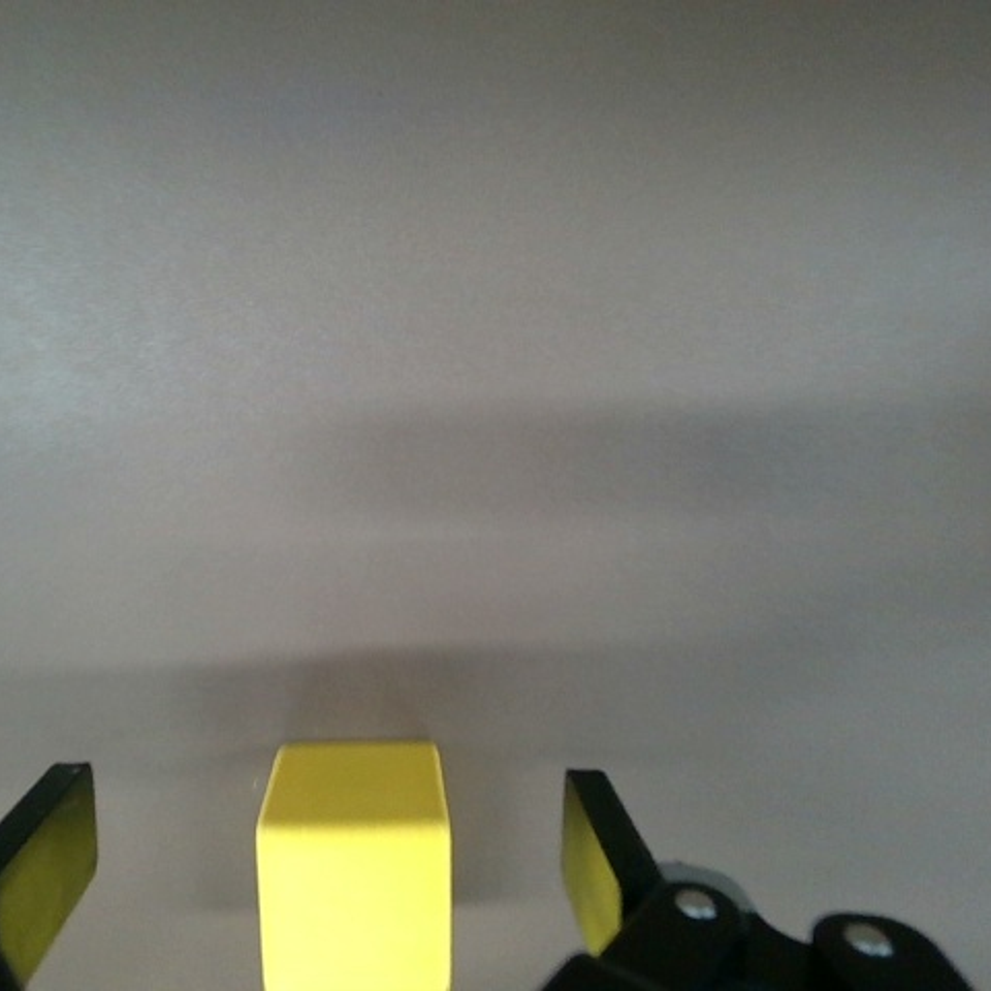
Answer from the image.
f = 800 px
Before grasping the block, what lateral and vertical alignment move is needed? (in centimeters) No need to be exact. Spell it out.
Zero centimetres right / four centimetres down.
